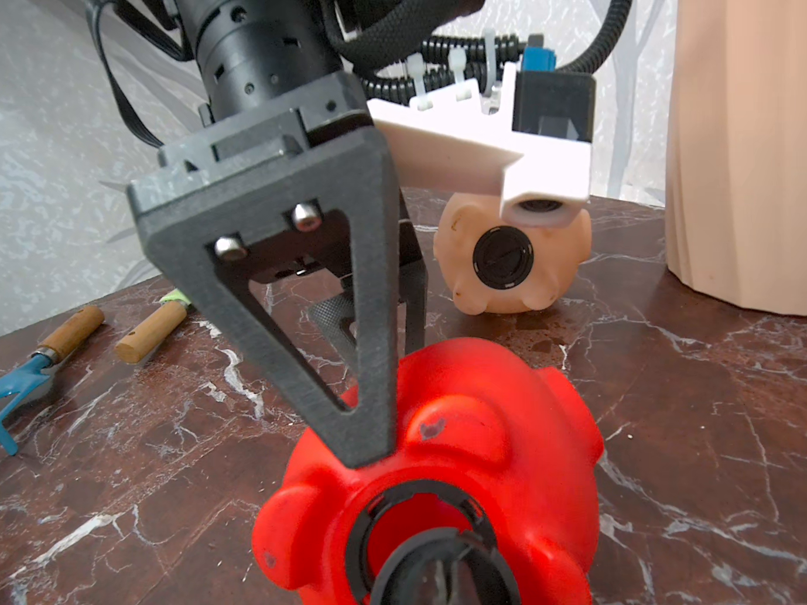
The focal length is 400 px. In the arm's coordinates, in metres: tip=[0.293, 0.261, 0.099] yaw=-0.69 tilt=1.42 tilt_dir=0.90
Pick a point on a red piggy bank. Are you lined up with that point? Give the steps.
Red piggy bank: at (499, 423)
Where the gripper would land if lowered vertically: (443, 577)
Offset right in the picture: about 0.018 m
Offset up in the picture: about 0.029 m
Picture right, in the arm's axes = (cos(yaw), sin(yaw)) = (cos(-0.69), sin(-0.69)) = (0.771, -0.637)
Picture up, in the arm's axes = (-sin(yaw), cos(yaw)) = (0.637, 0.771)
Move = offset right * picture right + offset up * picture up = 0.018 * (0.771, -0.637) + 0.029 * (0.637, 0.771) = (0.032, 0.011) m
New position = tip + move = (0.293, 0.261) + (0.032, 0.011) = (0.325, 0.272) m
Distance to move = sqrt(0.032^2 + 0.011^2) = 0.034 m
Lined up (within 0.02 m)? 0.034 >= 0.02, so no
